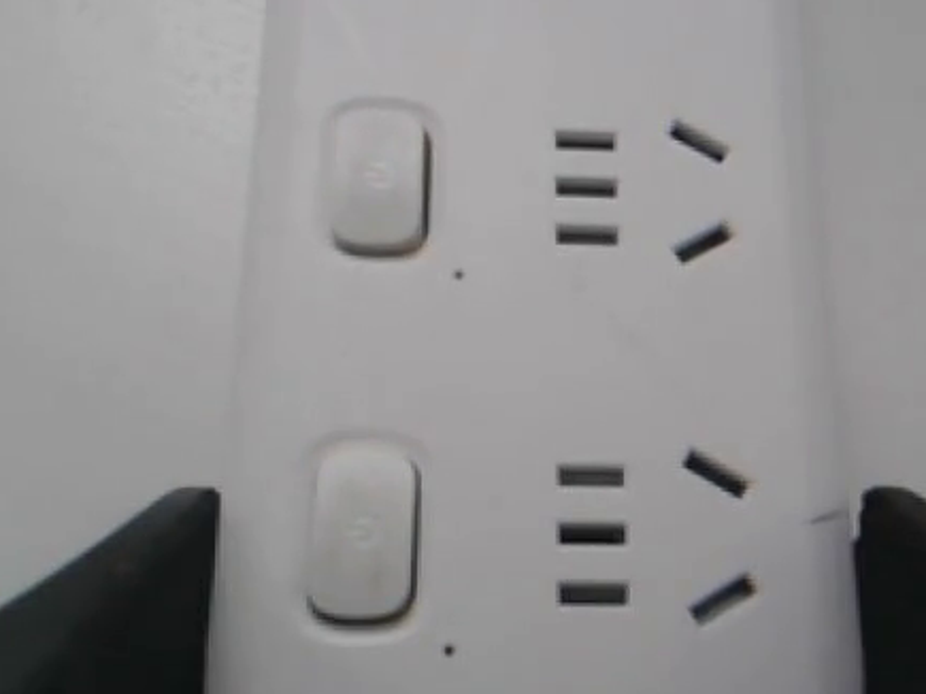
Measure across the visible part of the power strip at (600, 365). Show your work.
Physical span ≈ 6.9 cm
Opposite edges: (237, 365), (829, 365)
Span in pixels = 829 - 237 = 592 px
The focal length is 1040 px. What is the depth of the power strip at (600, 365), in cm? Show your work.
Distance from the camera = focal length × physical span / span in pixels = 1040 × 6.9 / 592 = 12.1 cm
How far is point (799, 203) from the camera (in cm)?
13.0
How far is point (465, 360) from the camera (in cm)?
11.9
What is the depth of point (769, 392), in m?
0.12
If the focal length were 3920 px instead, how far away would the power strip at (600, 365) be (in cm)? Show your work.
Distance from the camera = focal length × physical span / span in pixels = 3920 × 6.9 / 592 = 45.7 cm
